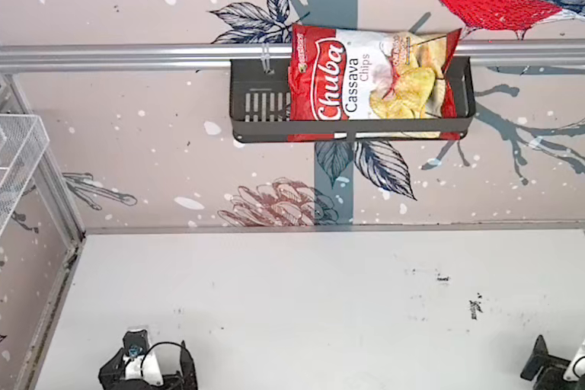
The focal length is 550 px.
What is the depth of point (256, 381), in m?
0.986
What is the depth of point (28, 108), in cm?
103.0
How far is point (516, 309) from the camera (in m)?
1.076
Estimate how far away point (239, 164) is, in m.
1.149
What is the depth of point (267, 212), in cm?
124.9
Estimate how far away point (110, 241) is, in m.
1.238
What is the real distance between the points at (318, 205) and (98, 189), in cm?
47.6
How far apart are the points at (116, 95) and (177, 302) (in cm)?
41.0
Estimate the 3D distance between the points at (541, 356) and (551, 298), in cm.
29.9
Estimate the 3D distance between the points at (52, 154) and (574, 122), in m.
1.041
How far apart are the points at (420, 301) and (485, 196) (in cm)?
29.9
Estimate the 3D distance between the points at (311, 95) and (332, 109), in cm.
4.0
